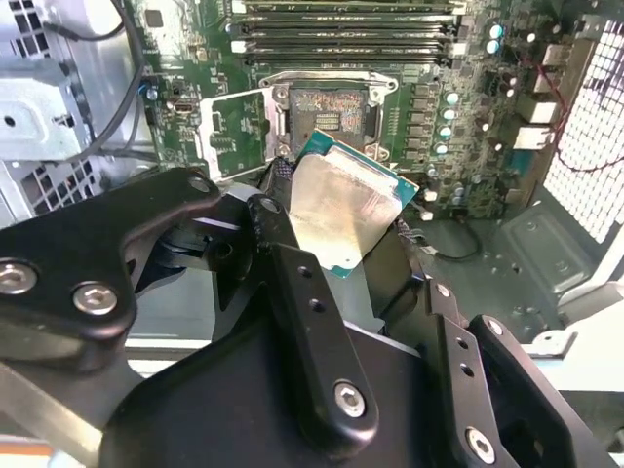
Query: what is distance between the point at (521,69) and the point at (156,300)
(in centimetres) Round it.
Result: 31 cm
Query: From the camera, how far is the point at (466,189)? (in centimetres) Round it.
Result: 34 cm
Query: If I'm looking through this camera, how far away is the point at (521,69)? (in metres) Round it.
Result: 0.27 m
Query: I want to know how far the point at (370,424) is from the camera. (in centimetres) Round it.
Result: 6 cm
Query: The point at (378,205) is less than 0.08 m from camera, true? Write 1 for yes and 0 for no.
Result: 0
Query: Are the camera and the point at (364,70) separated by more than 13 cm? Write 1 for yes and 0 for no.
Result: 1
